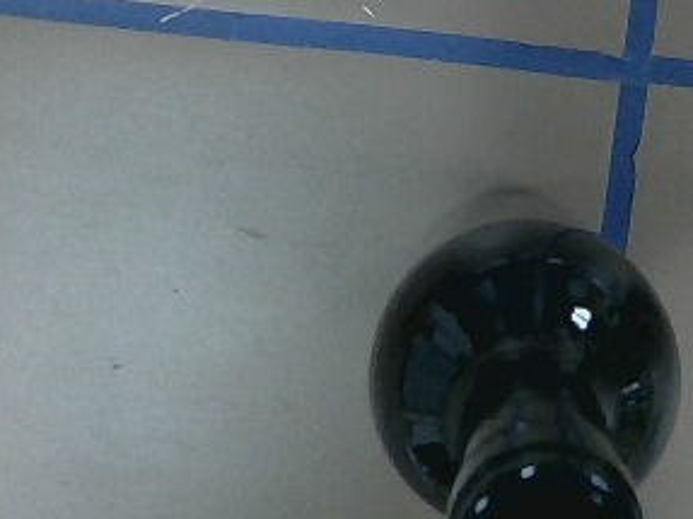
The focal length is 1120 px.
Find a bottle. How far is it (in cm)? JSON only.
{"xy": [525, 358], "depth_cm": 21.9}
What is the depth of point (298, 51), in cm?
39.6
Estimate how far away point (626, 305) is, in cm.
24.6
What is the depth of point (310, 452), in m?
0.411
